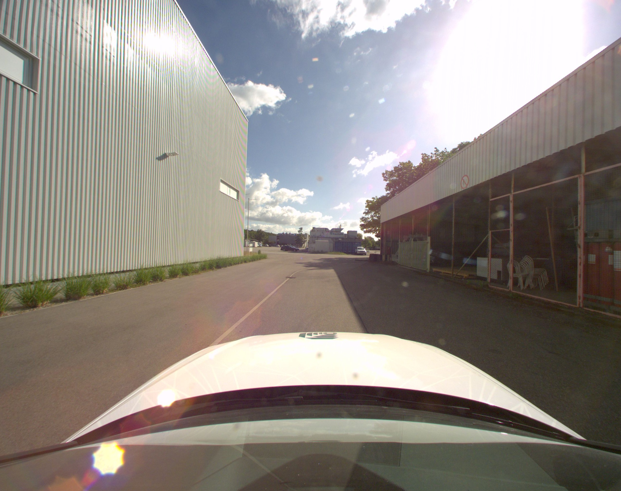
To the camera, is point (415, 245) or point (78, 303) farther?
point (415, 245)

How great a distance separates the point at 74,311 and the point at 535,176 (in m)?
18.7

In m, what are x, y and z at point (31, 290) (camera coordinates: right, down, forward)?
(-6.04, 0.97, 4.95)

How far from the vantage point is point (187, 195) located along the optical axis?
14412 millimetres

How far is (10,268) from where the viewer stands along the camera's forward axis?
20.7 ft

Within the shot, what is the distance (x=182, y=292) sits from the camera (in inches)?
290

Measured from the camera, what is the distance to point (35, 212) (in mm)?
6804

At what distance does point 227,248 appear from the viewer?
67.1 ft

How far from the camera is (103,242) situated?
29.4 feet

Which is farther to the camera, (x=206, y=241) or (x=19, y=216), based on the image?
(x=206, y=241)

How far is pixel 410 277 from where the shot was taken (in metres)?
11.3

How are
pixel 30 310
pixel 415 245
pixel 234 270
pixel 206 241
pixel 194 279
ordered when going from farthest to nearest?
pixel 206 241 → pixel 415 245 → pixel 234 270 → pixel 194 279 → pixel 30 310

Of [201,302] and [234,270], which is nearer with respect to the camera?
[201,302]

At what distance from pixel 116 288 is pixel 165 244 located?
5.98 meters

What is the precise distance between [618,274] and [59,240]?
1499 centimetres

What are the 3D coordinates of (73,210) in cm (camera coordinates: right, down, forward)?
(-813, -111, 782)

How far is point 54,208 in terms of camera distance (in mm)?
7313

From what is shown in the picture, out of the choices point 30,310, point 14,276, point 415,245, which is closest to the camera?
point 30,310

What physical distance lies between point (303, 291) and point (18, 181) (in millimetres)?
8642

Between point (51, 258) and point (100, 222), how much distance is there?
1.99 m

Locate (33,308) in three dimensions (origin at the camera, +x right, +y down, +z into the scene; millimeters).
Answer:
(-5948, 1339, 4911)

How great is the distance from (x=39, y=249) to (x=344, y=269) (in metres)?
13.5

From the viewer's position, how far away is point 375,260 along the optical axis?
23.3 meters
